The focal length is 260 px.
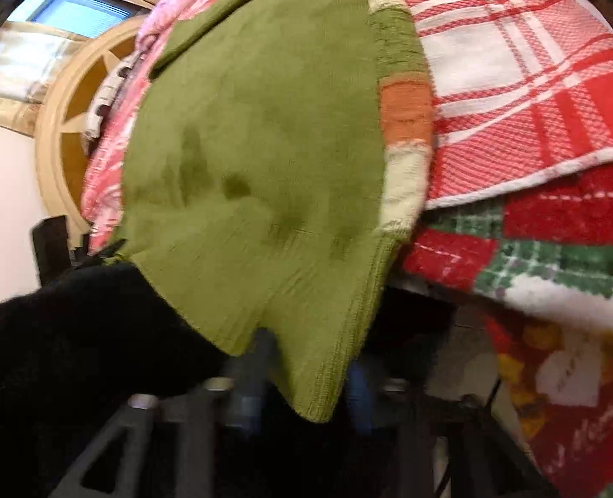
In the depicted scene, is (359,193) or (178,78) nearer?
(359,193)

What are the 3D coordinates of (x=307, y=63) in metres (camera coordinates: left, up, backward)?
(-0.001, 0.097, -0.111)

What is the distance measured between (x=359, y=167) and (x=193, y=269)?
106 millimetres

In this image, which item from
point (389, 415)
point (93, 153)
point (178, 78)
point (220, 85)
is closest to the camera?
point (389, 415)

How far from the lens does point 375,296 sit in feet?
0.30

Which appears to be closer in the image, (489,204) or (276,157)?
(489,204)

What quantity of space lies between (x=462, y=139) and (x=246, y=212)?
4.39 inches

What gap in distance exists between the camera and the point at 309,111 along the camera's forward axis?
0.11 meters

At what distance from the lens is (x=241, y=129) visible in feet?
0.47

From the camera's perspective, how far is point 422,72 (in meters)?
0.08

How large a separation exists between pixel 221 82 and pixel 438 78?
0.15 meters

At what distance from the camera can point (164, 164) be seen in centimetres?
21.3

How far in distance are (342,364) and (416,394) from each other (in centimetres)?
3.2

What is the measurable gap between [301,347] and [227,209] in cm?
9.2

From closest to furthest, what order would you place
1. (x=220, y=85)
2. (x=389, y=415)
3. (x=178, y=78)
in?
(x=389, y=415) → (x=220, y=85) → (x=178, y=78)

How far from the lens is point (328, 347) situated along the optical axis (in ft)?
0.31

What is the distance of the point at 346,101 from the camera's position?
100mm

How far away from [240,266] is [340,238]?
56 mm

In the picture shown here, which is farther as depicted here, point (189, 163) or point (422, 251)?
point (189, 163)

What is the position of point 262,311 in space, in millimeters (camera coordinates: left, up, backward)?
(21, -30, -122)

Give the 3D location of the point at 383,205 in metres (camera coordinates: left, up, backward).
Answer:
(-0.028, 0.016, -0.092)

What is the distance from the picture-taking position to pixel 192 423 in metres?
0.06

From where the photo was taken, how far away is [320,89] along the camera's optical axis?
10.7 centimetres
